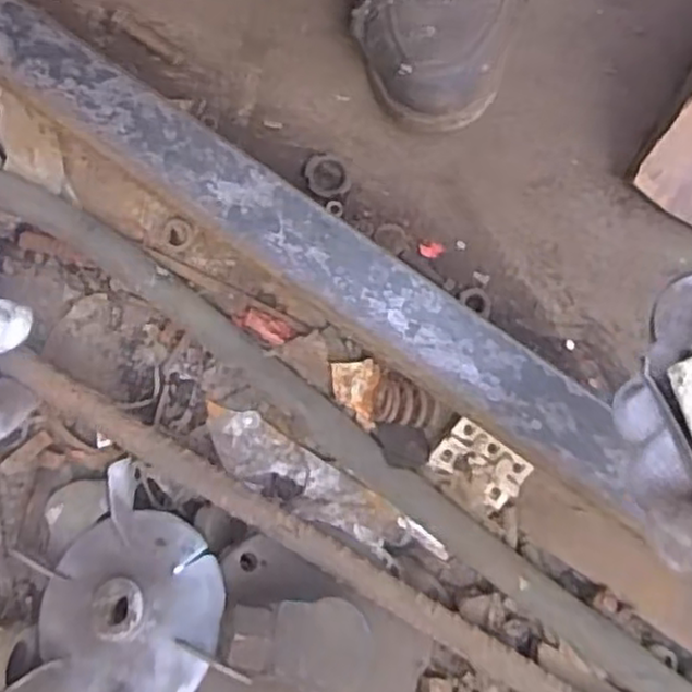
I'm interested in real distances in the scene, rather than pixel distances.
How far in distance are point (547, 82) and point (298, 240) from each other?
230 mm

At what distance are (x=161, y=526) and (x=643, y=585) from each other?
24.8 cm

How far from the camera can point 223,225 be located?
14.38 inches

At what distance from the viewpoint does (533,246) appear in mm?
480

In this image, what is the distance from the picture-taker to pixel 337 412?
0.42m

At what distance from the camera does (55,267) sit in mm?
436

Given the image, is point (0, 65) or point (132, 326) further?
point (132, 326)

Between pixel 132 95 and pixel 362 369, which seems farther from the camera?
pixel 362 369

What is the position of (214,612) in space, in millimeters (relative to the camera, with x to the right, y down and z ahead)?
(-61, 121, 375)

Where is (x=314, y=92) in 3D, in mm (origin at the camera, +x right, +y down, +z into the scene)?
(-19, -156, 472)

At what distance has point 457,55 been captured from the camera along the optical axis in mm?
449

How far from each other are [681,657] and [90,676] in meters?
0.29

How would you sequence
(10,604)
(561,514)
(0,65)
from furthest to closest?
(561,514)
(10,604)
(0,65)

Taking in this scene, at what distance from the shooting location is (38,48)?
0.36 metres

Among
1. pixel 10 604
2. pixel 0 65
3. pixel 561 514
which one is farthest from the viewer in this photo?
pixel 561 514

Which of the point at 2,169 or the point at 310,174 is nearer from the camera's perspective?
the point at 2,169

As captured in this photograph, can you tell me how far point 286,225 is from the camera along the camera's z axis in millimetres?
367

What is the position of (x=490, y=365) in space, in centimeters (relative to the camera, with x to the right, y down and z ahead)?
(6.5, 0.8, 37.2)

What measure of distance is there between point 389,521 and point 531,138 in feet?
0.80

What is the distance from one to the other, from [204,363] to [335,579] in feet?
0.42

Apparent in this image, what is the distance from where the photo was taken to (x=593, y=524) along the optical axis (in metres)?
0.45

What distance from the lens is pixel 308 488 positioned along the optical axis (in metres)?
0.43

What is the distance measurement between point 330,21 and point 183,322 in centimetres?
21.7
